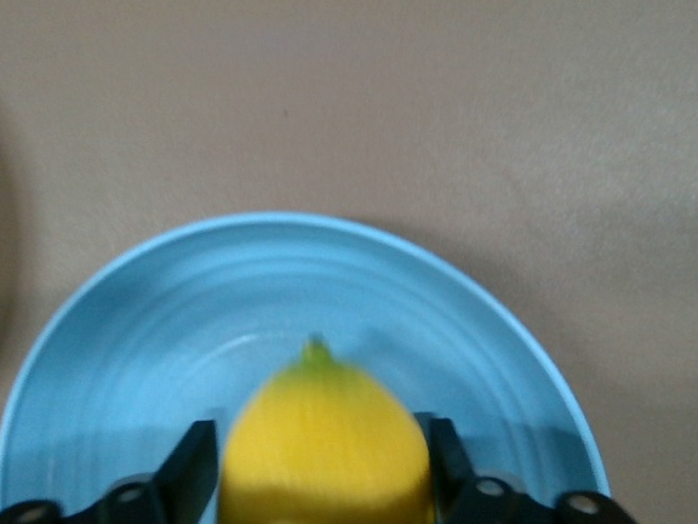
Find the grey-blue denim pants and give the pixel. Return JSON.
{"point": null}

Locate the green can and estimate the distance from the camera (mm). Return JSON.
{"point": null, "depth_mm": null}

From where this photo was taken, how far away is the spot at column 96, row 342, in mm? Return JSON.
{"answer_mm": 167}

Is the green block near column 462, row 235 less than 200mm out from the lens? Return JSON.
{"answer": null}

Depth estimate for the spot at column 255, row 389, please. Answer in mm. Return JSON.
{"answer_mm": 173}

Tell me the distance from the viewpoint to the blue plate near column 133, row 334. Answer in mm. Return JSON.
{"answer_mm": 168}

